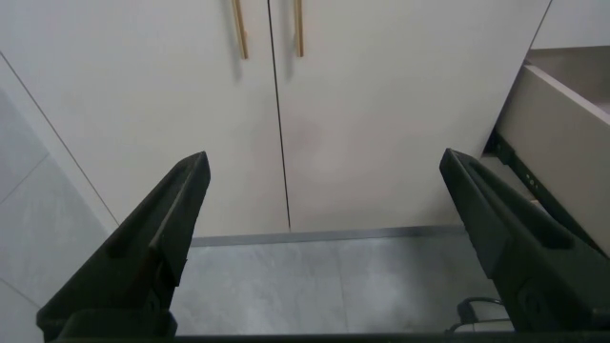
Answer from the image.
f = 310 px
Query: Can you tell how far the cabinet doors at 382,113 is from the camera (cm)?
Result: 54.7
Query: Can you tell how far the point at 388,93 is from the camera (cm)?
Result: 52.0
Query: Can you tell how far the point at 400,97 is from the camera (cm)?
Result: 52.7
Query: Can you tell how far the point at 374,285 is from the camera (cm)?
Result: 77.6
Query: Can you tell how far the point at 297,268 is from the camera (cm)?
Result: 81.6
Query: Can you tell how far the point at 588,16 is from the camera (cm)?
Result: 45.4
